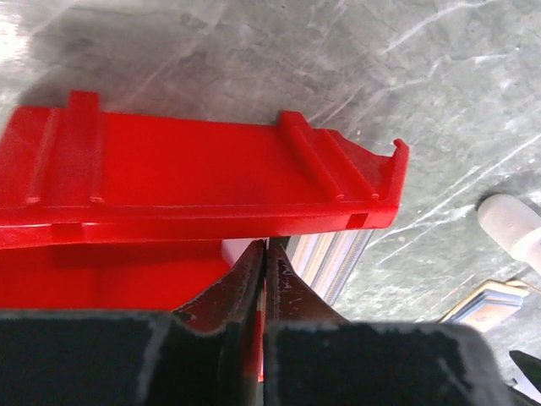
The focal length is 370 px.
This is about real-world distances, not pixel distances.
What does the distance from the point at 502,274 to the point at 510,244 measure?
170mm

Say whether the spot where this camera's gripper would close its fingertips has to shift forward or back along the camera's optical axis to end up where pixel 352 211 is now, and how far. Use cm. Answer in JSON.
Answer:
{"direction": "back", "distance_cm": 2.4}

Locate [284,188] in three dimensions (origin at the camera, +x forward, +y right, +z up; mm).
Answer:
(137, 5, 6)

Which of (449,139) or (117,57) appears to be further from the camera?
(449,139)

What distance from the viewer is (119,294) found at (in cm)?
19.5

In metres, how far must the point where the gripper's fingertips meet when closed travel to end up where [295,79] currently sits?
0.08

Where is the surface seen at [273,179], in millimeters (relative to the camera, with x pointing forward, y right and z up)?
(140, 1, 9)

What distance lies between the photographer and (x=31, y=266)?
5.81 inches

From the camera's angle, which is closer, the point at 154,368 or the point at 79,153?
the point at 154,368

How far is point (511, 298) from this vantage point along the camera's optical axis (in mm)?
426

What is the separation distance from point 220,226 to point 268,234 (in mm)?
17

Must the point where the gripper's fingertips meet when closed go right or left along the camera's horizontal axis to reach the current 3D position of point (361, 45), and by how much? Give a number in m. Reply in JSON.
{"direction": "right", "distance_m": 0.044}

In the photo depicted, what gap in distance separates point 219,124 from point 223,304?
0.11 m

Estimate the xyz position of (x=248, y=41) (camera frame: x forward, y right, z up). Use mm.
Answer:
(154, -9, 68)

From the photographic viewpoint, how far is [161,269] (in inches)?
8.33

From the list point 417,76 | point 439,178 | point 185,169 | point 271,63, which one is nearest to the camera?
point 185,169

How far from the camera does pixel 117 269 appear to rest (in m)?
0.20

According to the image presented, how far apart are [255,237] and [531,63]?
7.97 inches

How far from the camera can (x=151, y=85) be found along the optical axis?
0.15 metres

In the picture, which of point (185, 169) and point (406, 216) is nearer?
point (185, 169)

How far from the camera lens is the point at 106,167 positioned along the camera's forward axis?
12.1 cm

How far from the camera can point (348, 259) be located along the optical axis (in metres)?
0.19

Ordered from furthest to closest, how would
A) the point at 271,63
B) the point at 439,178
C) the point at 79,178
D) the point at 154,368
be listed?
the point at 439,178 → the point at 271,63 → the point at 79,178 → the point at 154,368

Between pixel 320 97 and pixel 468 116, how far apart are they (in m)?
0.10

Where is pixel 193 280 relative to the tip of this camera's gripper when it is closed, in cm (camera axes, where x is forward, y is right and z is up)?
(6.3, -4.3, -2.6)

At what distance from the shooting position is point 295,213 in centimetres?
11.8

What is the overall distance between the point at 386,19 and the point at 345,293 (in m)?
0.23
